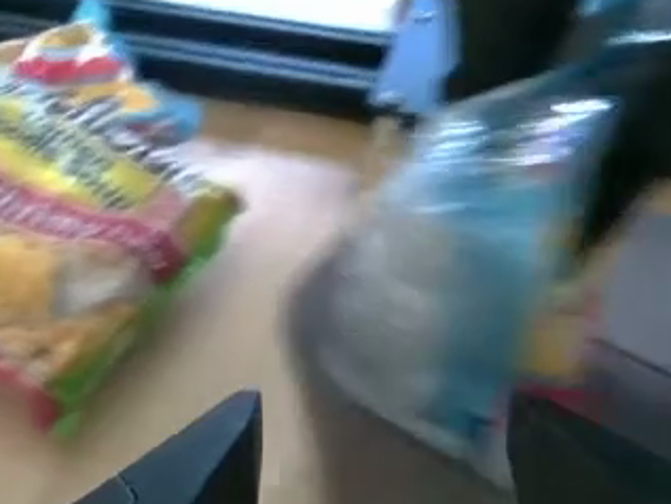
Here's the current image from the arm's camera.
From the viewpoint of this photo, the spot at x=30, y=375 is 0.198 meters away.
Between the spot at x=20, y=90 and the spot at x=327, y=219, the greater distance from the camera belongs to the spot at x=327, y=219.
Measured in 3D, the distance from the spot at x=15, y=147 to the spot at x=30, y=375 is 0.089 meters.
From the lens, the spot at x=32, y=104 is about 0.255 meters away.
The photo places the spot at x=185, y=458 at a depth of 0.078 meters.
